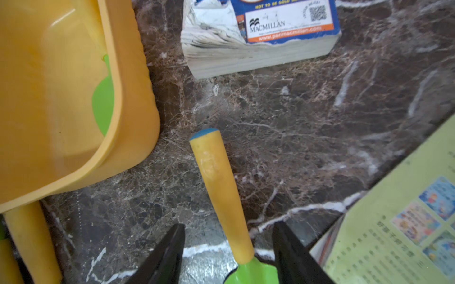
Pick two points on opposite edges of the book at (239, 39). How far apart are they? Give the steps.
Physical size ≈ 12.8 cm
Edge pixels: (180, 39), (338, 39)
Size in the image = 338 − 180 = 158 px
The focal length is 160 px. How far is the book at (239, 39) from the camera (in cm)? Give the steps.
Depth = focal length × physical size ÷ size in the image = 160 × 12.8 ÷ 158 = 13.0 cm
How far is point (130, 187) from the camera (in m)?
0.170
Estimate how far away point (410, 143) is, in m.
0.125
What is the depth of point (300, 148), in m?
0.141
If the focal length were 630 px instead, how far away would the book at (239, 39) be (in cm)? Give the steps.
Depth = focal length × physical size ÷ size in the image = 630 × 12.8 ÷ 158 = 51.0 cm
